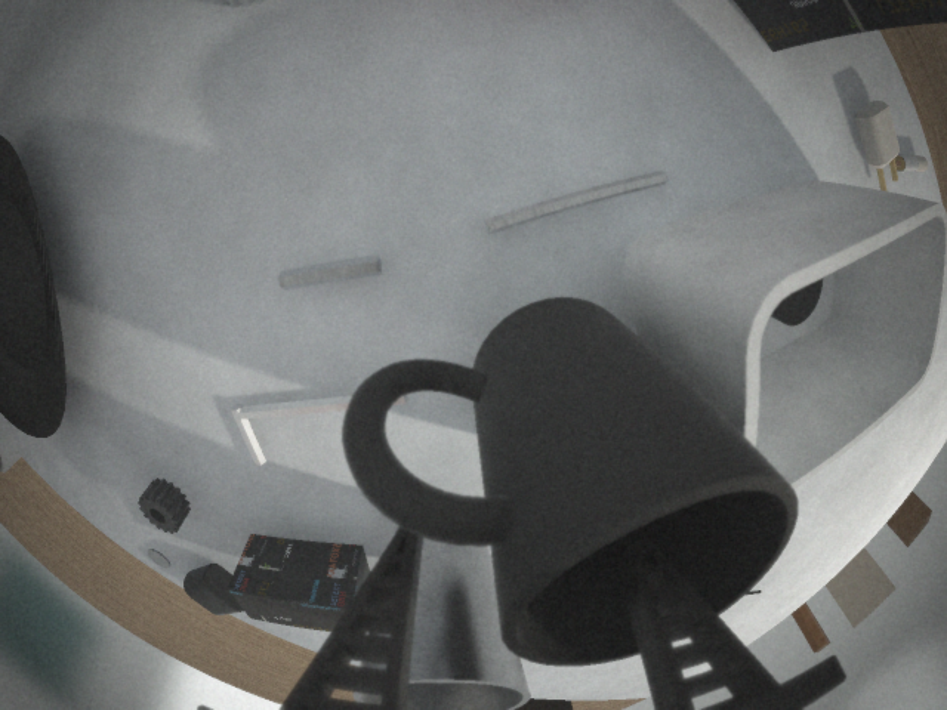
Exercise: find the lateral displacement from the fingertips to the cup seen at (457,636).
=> Looks like 1.5 centimeters left.
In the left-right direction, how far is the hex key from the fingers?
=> 8.6 centimeters left.
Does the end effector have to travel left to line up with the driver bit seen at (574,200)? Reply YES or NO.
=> NO
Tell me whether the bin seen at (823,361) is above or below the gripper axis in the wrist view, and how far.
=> I'd say 1.5 centimeters up.
